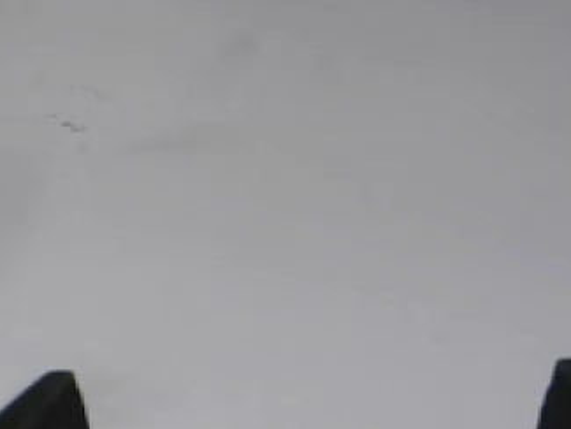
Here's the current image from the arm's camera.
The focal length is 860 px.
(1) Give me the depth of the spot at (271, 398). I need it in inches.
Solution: 13.7
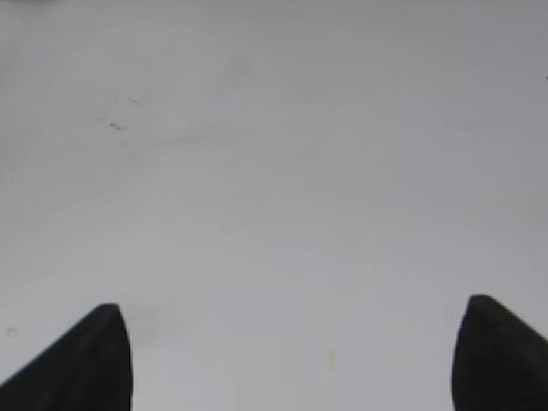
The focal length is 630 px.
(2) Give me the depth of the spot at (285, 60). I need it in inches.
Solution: 19.4
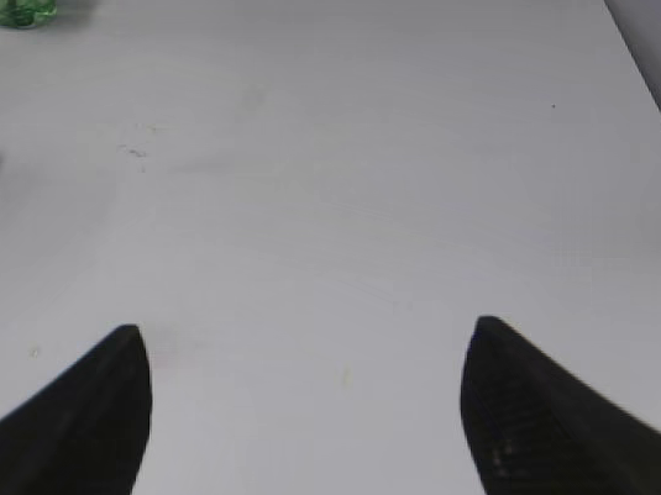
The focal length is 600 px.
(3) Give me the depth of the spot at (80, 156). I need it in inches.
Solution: 17.0
